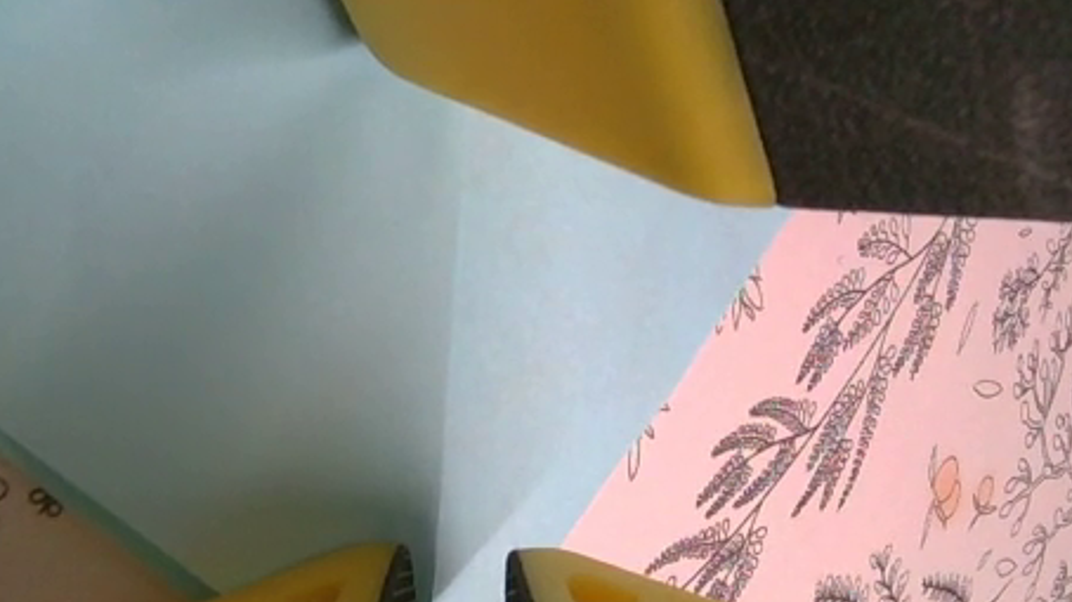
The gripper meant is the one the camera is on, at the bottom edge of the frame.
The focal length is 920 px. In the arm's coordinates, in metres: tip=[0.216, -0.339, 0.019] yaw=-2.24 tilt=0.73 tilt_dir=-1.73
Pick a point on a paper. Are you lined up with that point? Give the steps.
Paper: pixel (149, 156)
Where the gripper would land if it went straight down: (425, 569)
Offset right in the picture ≈ -0.028 m
Offset up in the picture ≈ 0.045 m
Picture right, in the arm's axes = (cos(yaw), sin(yaw)) = (cos(-2.24), sin(-2.24)) = (-0.620, -0.784)
Picture up, in the arm's axes = (-sin(yaw), cos(yaw)) = (0.784, -0.620)
Move = offset right × picture right + offset up × picture up = -0.028 × (-0.620, -0.784) + 0.045 × (0.784, -0.620) = (0.053, -0.006) m
Target = tip + move = (0.216, -0.339) + (0.053, -0.006) = (0.269, -0.345) m
Distance to move = √(0.053² + (-0.006)²) = 0.053 m
Lined up (within 0.02 m)? 0.053 ≥ 0.02, so no
